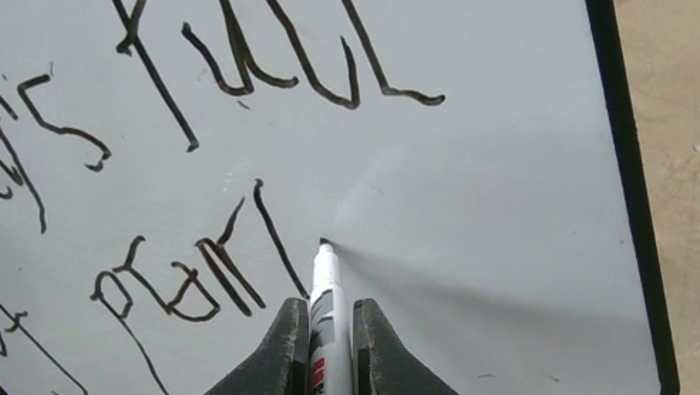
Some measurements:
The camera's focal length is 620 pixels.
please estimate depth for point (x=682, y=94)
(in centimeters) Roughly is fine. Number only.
30
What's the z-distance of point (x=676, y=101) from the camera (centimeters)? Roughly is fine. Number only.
30
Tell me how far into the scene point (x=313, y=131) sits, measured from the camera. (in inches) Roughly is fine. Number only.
7
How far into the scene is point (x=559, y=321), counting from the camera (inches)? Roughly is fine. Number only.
8
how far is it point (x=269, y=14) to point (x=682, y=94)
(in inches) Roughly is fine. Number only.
9
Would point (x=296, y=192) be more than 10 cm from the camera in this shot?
yep
